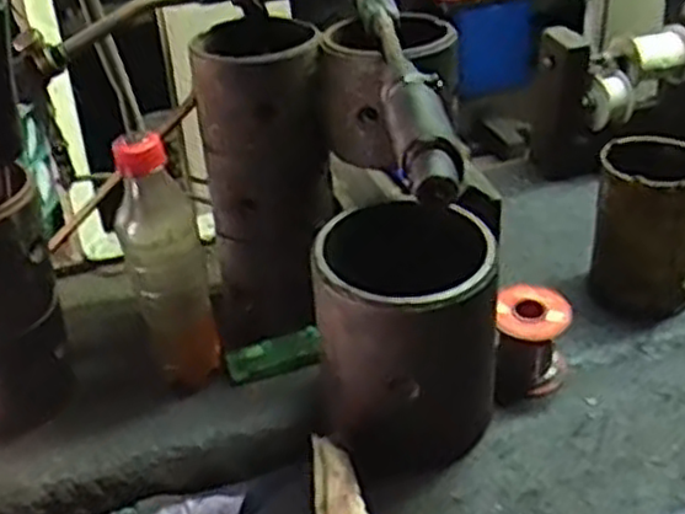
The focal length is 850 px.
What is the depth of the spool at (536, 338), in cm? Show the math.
Endpoints: (534, 285), (533, 398)
Actual size ≈ 7.6 cm
Apparent size = √((534 − 533)² + (398 − 285)²) = 113 px
Depth = focal length × actual size ÷ apparent size = 850 × 7.6 ÷ 113 = 57.2 cm
